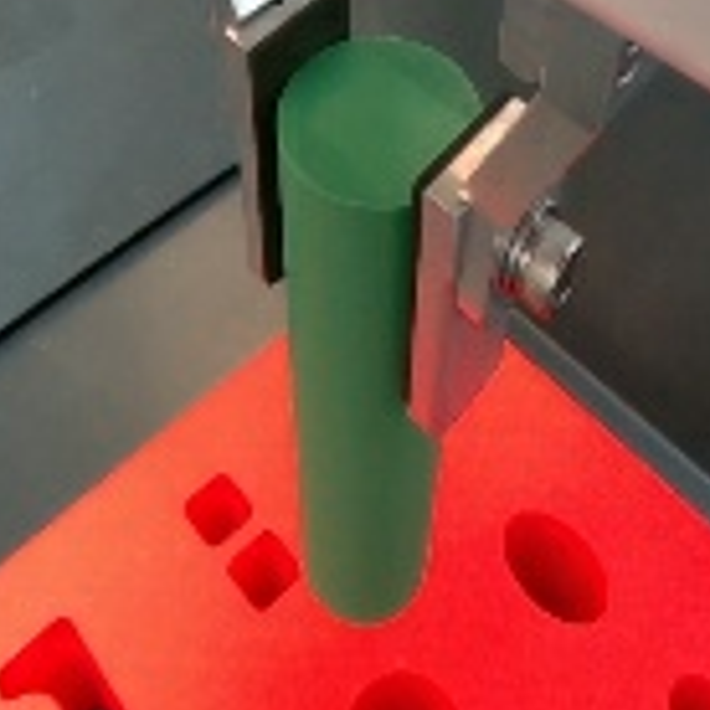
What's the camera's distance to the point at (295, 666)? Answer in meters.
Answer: Roughly 0.235 meters from the viewpoint.
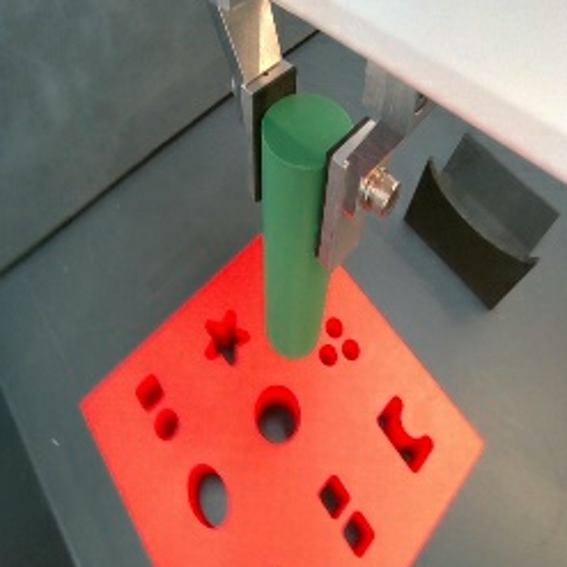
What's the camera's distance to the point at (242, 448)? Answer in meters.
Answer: Roughly 0.274 meters from the viewpoint.
